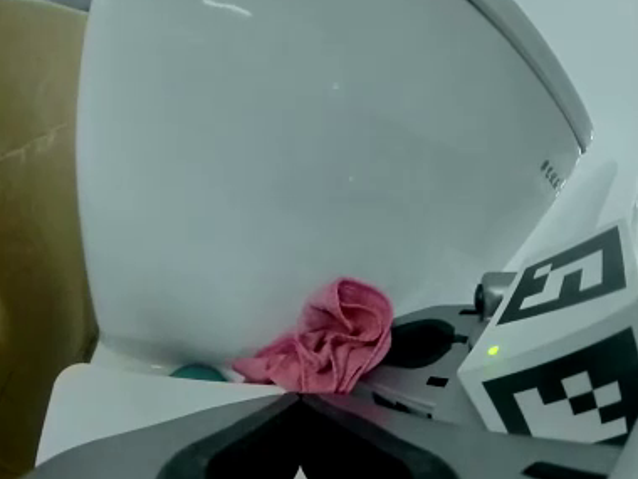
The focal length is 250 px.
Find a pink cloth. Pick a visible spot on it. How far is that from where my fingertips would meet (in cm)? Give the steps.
Where the fingertips would meet: at (313, 385), depth ≈ 11.0 cm
Pink cloth: at (341, 338), depth ≈ 16.3 cm
Ahead = object depth − fingertip depth = 16.3 − 11.0 = 5.3 cm
Right of the fingertips ≈ 2.2 cm
Down from the fingertips ≈ -0.7 cm
Total distance = √(ahead² + right² + down²) = √(5.3² + 2.2² + (-0.7)²) = 5.8 cm
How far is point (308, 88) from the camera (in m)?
0.099
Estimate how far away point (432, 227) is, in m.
0.159
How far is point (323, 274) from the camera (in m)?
0.170
